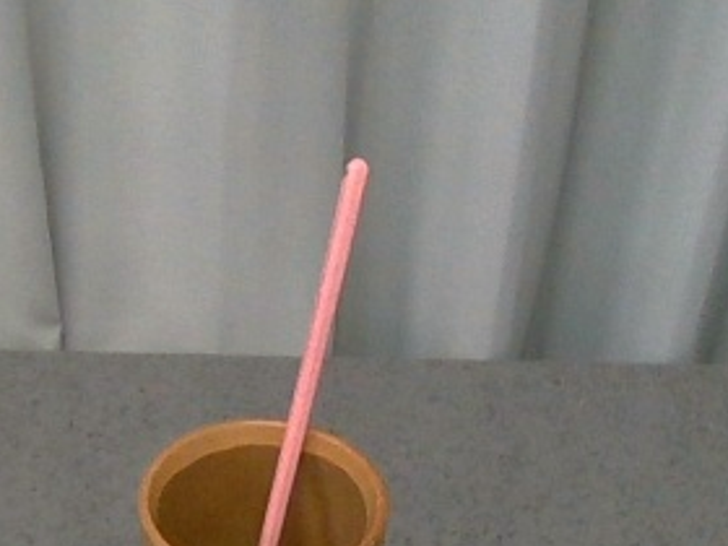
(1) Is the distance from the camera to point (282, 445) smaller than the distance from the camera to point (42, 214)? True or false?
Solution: true
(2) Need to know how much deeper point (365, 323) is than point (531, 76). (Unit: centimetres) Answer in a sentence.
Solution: It's 9.4 cm farther away.
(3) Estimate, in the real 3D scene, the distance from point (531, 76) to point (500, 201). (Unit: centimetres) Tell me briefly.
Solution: Roughly 7.4 cm.
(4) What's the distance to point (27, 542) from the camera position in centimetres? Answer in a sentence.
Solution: I'd say 47.9 cm.
